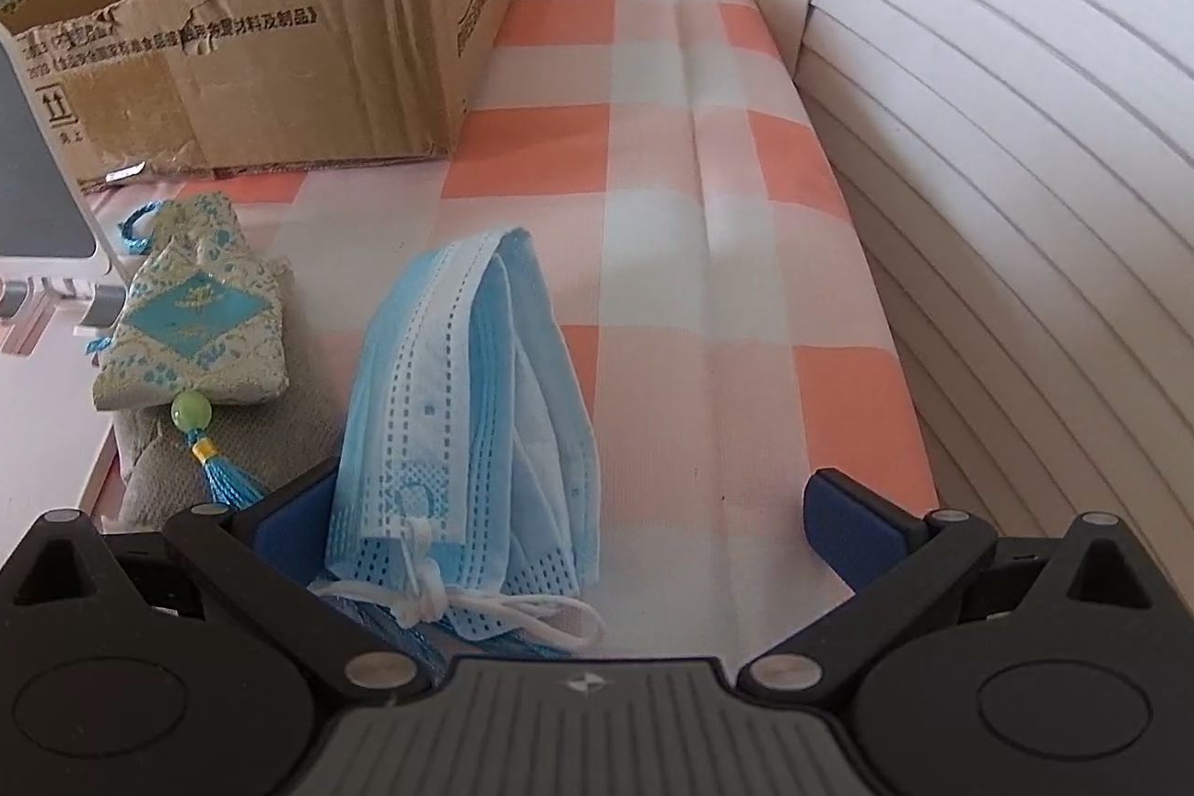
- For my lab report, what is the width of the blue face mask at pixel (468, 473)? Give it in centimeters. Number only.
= 4.6
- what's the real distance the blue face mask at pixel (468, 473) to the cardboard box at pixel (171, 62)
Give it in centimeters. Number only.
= 18.4
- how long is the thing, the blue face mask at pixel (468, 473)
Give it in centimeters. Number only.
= 7.7
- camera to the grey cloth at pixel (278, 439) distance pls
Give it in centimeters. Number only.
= 14.5
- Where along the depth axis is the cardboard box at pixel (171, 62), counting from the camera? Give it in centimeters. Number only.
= 19.4
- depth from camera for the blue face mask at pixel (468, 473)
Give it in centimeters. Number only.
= 11.4
